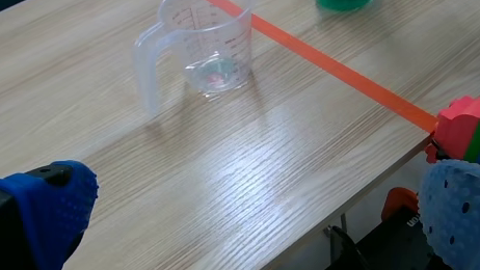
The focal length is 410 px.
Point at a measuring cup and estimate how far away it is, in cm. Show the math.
Pixel: (209, 39)
Opposite edges: (134, 63), (250, 23)
Size in the image = √((250 - 134)² + (63 - 23)²) = 123 px
Physical size ≈ 11.5 cm
Depth = focal length × physical size / size in the image = 410 × 11.5 / 123 = 38.3 cm
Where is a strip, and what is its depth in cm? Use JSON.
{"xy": [390, 100], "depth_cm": 39.0}
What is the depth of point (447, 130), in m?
0.333
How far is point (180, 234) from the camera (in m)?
0.331
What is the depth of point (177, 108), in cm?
42.7
